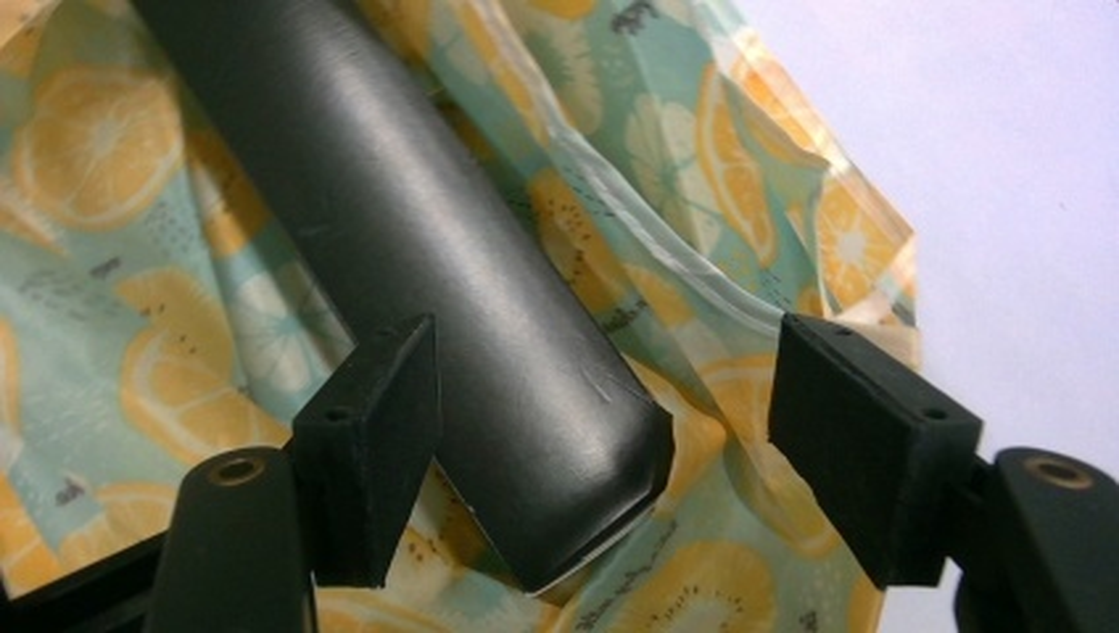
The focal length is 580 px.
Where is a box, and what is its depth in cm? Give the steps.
Position in the image: (436, 262)
Endpoints: (332, 300), (495, 192)
Size in pixels = sqrt((495 - 332)**2 + (300 - 192)**2) = 196 px
True size ~ 4.8 cm
Depth = focal length * true size / size in pixels = 580 * 4.8 / 196 = 14.2 cm
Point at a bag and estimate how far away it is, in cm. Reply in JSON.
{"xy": [143, 331], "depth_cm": 15.8}
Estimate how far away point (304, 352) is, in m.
0.167
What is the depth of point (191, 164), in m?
0.164
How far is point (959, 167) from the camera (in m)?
0.232
